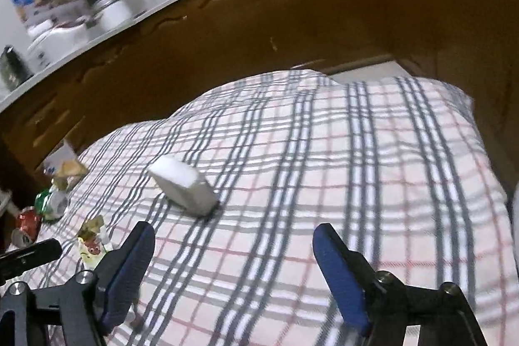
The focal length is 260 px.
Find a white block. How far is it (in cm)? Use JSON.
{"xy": [185, 188], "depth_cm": 25.0}
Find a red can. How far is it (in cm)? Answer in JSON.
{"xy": [28, 225], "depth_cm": 40.2}
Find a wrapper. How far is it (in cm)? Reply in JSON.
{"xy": [93, 242], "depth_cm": 25.3}
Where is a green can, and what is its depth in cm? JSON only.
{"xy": [49, 202], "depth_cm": 41.0}
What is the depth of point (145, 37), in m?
1.406
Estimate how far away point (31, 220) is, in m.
0.417
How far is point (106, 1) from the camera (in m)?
1.374
